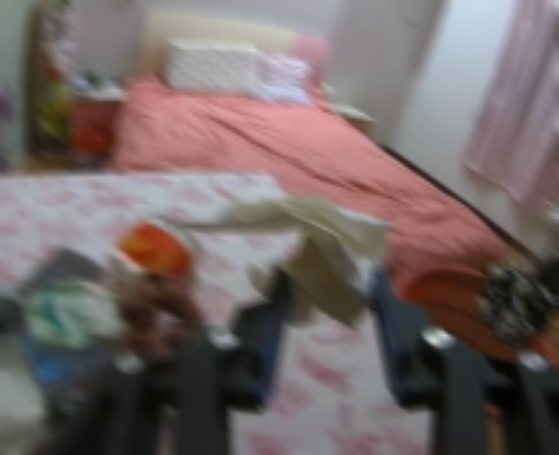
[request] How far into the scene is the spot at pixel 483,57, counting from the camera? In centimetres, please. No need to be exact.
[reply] 209 cm.
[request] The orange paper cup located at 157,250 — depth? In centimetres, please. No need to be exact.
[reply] 31 cm.
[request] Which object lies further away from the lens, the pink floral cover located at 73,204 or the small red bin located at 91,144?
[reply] The small red bin.
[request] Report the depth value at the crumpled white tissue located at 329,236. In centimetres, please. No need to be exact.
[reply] 10 cm.
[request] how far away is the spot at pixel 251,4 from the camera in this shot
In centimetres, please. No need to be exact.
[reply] 198 cm.
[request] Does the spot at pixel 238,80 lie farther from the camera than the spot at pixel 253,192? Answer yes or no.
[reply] Yes.
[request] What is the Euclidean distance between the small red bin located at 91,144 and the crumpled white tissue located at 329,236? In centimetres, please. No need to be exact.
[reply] 208 cm.
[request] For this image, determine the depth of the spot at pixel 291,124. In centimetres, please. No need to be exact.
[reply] 180 cm.
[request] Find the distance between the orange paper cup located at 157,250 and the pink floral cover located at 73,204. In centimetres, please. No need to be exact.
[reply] 19 cm.
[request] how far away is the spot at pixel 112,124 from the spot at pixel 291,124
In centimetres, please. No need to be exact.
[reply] 117 cm.
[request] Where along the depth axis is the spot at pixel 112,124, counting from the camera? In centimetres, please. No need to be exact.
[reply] 181 cm.
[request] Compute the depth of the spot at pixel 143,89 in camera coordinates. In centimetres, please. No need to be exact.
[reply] 176 cm.
